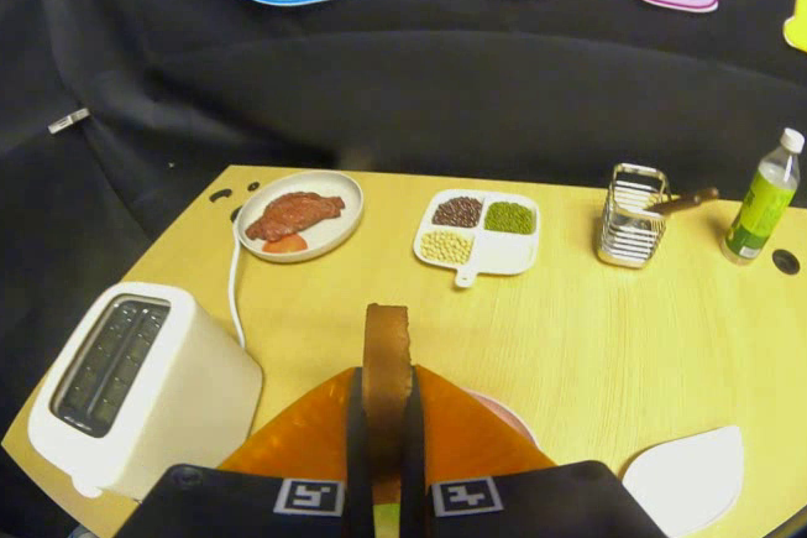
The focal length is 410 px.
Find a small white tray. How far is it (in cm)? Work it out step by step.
Position in the image: (504, 252)
Opposite edges: (416, 233), (537, 246)
Size in pixels = √((537 − 416)² + (246 − 233)²) = 122 px
Real size ≈ 16.2 cm
Depth = focal length × real size ÷ size in pixels = 410 × 16.2 ÷ 122 = 54.4 cm
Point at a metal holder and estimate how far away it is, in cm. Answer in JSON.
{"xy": [630, 225], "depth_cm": 42.9}
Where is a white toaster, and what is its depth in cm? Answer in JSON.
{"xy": [147, 398], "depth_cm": 21.2}
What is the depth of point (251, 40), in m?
0.610
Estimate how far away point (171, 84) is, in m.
0.712
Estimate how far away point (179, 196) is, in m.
0.904
